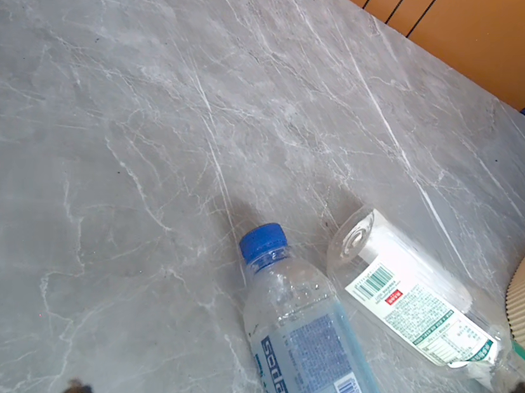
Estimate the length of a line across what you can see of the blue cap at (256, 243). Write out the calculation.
Physical span: about 3.1 cm
Edges: (241, 251), (283, 231)
Span in pixels = sqrt((283 - 241)^2 + (251 - 231)^2) = 47 px
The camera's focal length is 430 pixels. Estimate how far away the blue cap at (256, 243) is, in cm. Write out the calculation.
Distance from the camera = focal length * physical span / span in pixels = 430 * 3.1 / 47 = 28.4 cm
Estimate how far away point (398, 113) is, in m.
0.492
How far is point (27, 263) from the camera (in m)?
0.260
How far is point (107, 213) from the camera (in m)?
0.294
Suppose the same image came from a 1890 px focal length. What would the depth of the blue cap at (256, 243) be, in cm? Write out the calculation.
Distance from the camera = focal length * physical span / span in pixels = 1890 * 3.1 / 47 = 124.7 cm
